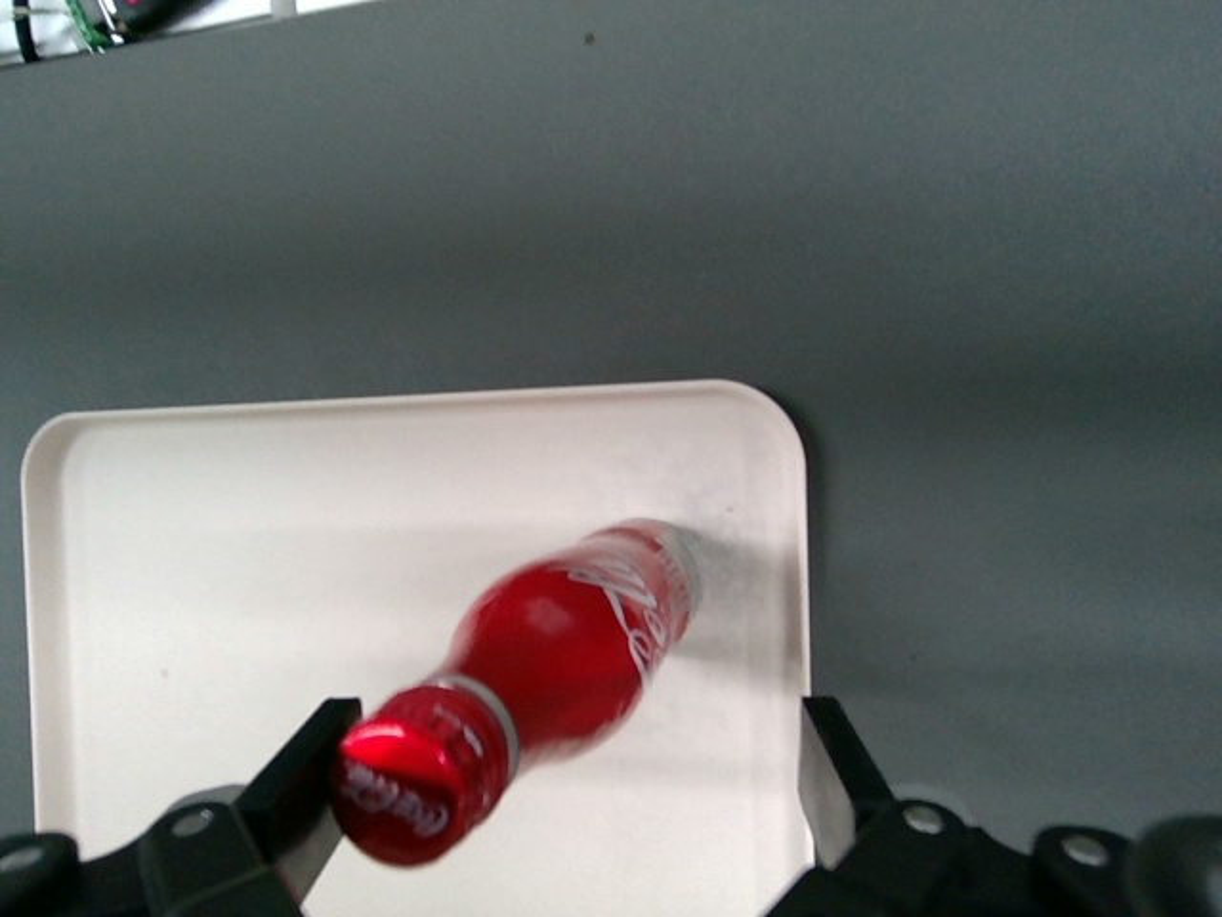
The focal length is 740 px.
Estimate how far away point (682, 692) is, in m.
0.306
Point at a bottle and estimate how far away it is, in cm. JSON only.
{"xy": [554, 667], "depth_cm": 15.4}
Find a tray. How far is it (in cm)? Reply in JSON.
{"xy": [228, 556], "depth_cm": 34.9}
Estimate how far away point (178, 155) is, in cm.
34.8
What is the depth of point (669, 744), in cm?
30.7
